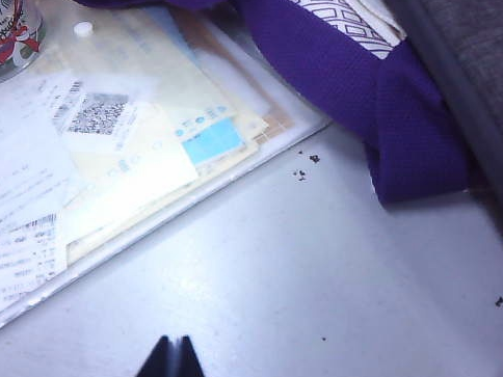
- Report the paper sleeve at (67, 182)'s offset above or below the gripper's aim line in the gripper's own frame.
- 5.4cm down.
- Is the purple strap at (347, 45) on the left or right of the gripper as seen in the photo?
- Right.
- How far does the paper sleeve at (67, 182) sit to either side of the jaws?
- 7.0cm left.
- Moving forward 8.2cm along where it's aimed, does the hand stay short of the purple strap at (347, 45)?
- Yes.
